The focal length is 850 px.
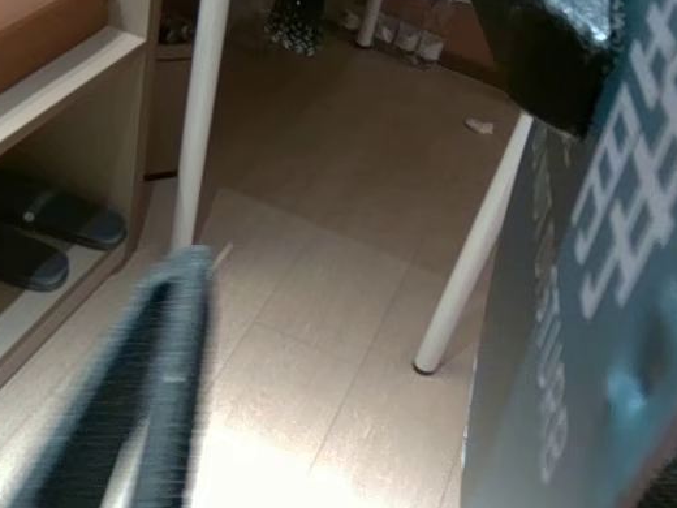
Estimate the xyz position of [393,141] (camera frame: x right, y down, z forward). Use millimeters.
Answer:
(121, -249, 1941)

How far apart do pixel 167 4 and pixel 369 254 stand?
22.83 inches

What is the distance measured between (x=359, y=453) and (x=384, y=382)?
15.8 centimetres

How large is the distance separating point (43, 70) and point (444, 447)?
79.9cm

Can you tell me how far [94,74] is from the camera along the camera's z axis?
1099 millimetres

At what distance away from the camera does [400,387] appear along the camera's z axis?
1394 millimetres

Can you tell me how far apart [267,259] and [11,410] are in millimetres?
534

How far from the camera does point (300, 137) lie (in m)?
1.856

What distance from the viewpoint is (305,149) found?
182.9 cm

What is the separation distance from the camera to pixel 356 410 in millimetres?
1337

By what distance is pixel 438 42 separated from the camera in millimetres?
2192

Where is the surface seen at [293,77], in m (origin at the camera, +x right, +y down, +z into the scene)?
(-0.110, -0.412, 2.038)

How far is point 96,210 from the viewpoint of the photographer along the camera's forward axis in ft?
4.538

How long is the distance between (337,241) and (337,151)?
297 millimetres

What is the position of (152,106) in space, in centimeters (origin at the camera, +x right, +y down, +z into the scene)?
(-32.4, -25.3, 148.5)

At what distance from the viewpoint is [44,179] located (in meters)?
1.406

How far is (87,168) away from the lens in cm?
136.3

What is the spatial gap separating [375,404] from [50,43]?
0.716 m
